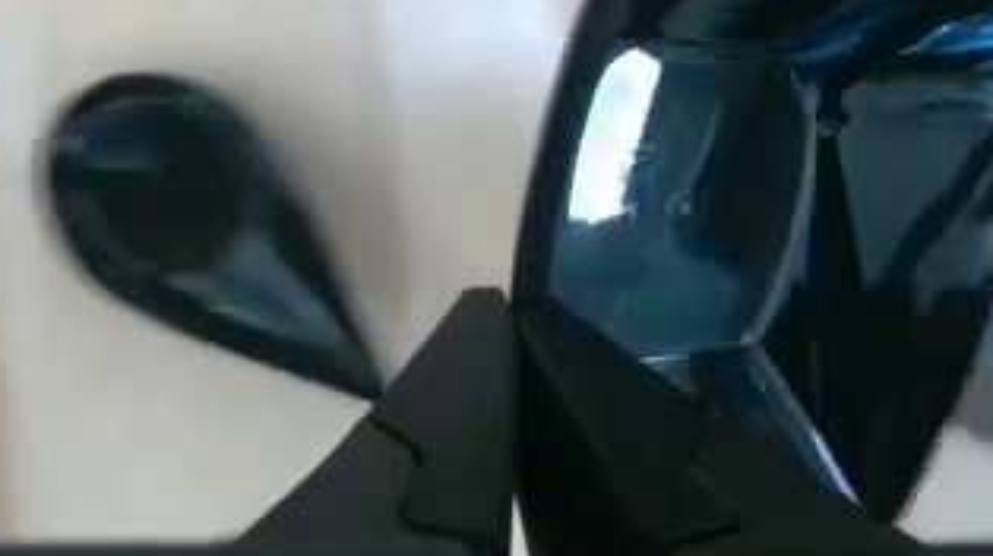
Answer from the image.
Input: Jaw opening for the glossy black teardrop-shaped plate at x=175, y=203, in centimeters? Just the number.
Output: 4.2
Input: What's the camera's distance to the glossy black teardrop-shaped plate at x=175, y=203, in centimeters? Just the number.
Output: 22.7
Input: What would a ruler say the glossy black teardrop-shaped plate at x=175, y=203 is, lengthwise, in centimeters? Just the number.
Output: 7.6
